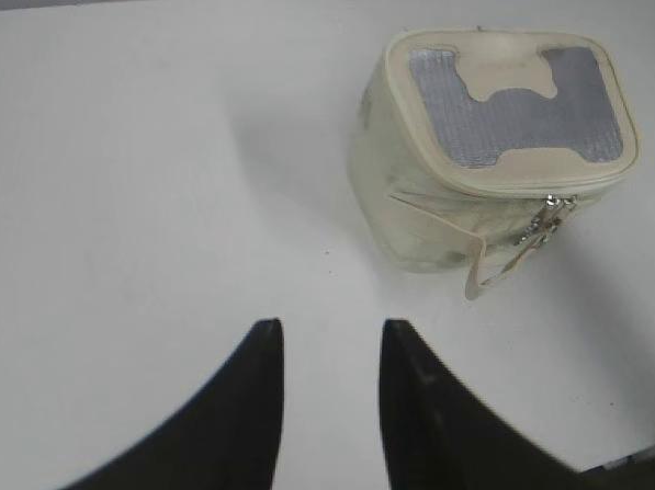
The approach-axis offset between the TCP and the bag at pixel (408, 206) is 280mm.
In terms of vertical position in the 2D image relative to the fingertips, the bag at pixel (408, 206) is further up.
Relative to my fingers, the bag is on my right.
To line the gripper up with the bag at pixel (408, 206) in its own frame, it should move 62mm right and 68mm down.
